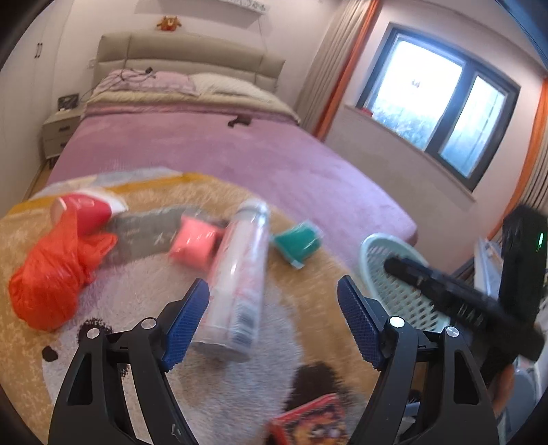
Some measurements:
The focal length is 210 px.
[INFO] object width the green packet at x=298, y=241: 4.1 centimeters.
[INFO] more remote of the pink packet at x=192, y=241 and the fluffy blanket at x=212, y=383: The pink packet.
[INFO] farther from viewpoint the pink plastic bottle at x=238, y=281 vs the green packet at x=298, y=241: The green packet.
